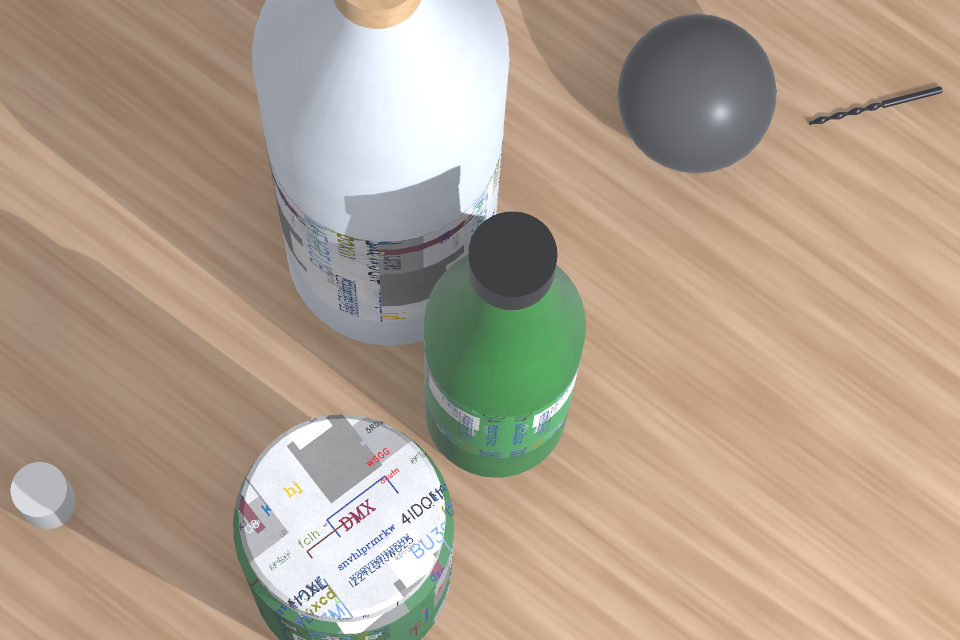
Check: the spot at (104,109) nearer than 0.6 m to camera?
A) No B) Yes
A) No
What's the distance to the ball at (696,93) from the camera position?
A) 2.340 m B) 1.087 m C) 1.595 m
B) 1.087 m
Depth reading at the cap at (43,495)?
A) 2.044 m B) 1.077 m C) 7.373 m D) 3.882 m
B) 1.077 m
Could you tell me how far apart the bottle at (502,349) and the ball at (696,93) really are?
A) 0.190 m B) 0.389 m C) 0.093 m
A) 0.190 m
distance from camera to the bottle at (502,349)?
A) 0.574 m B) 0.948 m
B) 0.948 m
